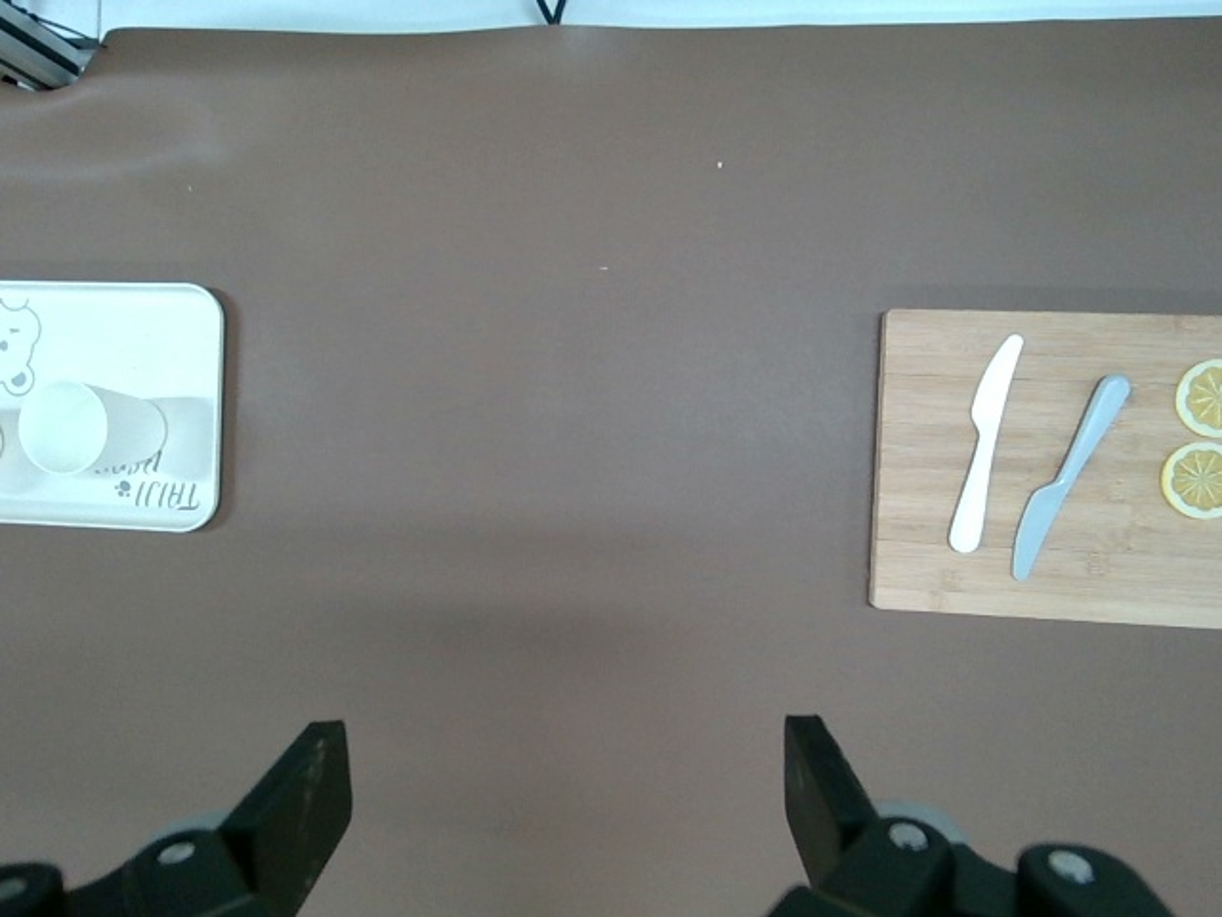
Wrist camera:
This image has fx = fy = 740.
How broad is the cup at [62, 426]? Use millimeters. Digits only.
69
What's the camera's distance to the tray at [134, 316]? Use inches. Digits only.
26.1
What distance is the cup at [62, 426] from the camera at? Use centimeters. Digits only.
58.9
